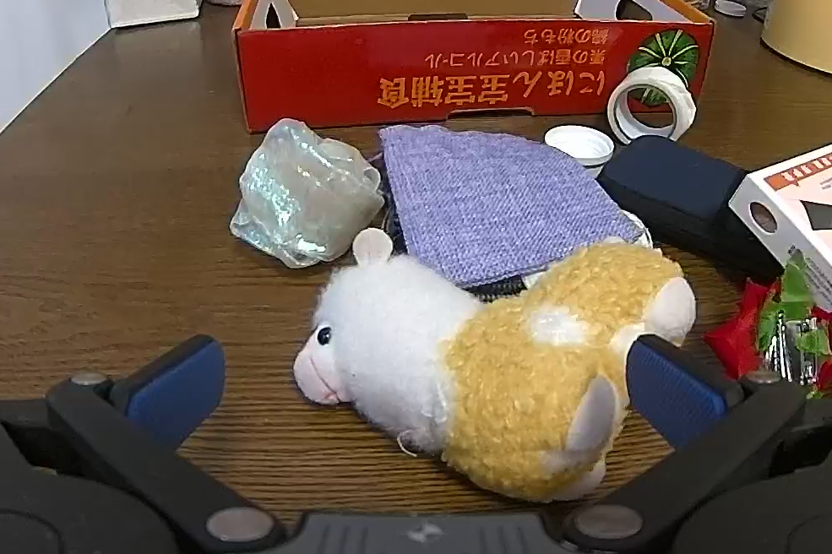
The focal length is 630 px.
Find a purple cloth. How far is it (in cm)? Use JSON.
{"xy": [491, 205], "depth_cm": 28.5}
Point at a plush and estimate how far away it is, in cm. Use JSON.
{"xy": [499, 366], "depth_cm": 17.2}
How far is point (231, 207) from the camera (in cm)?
33.3
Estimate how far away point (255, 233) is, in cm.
27.4
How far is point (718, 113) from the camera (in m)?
0.445
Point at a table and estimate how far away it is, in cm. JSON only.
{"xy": [77, 264], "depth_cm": 28.7}
